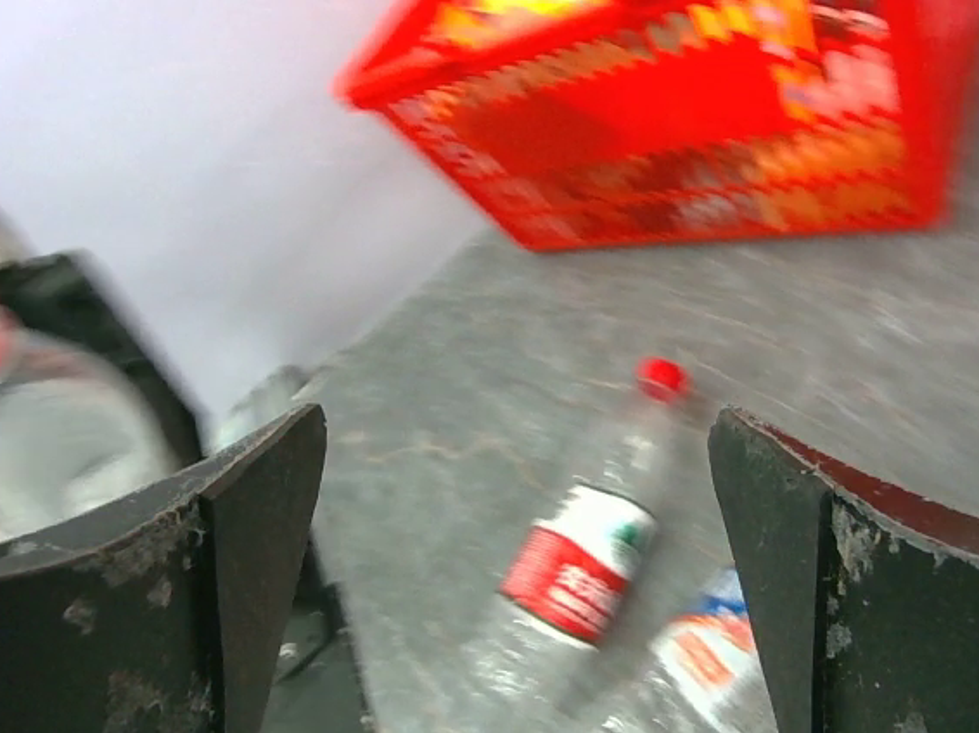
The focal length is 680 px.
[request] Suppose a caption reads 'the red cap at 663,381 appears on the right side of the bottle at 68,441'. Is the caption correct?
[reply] Yes.
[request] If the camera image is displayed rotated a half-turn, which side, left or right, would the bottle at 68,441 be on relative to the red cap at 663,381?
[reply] Right.
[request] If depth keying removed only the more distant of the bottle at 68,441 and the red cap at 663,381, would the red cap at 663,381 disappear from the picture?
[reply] Yes.
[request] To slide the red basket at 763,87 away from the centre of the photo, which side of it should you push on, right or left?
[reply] Left.
